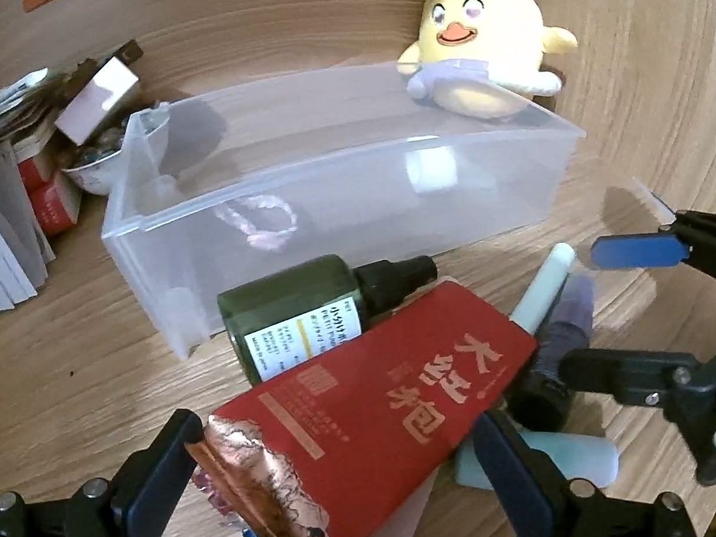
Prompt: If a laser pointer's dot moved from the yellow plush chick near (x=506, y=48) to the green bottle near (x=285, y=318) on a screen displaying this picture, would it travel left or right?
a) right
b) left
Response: b) left

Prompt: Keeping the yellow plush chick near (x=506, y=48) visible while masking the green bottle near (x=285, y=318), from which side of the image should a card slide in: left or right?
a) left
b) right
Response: a) left

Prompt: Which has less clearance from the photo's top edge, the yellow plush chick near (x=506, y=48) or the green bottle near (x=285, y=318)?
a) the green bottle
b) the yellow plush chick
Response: b) the yellow plush chick

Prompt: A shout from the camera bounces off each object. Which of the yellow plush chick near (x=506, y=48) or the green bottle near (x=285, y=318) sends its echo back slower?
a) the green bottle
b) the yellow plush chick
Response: b) the yellow plush chick

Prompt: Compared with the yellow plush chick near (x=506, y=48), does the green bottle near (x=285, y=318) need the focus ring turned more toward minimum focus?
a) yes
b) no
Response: a) yes

